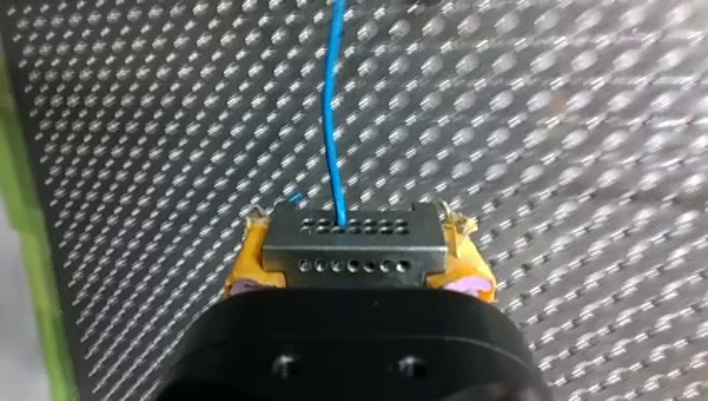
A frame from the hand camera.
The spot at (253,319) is 9.3 inches above the work surface.
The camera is 11.6 inches above the work surface.
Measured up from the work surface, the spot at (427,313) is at 8.8 inches.
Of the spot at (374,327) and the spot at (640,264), the spot at (374,327) is higher.
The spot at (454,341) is 9.0 inches above the work surface.
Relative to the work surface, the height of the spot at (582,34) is 0.0 inches.
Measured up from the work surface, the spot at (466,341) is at 9.0 inches.
